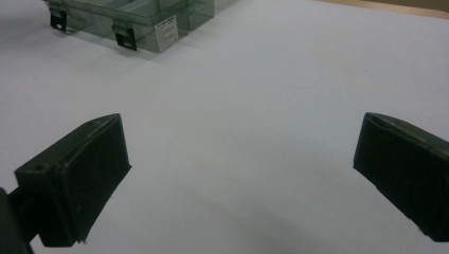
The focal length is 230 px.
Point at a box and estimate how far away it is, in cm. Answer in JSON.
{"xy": [131, 16], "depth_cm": 23.7}
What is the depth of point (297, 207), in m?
0.137
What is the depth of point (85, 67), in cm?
24.9
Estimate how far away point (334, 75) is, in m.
0.227
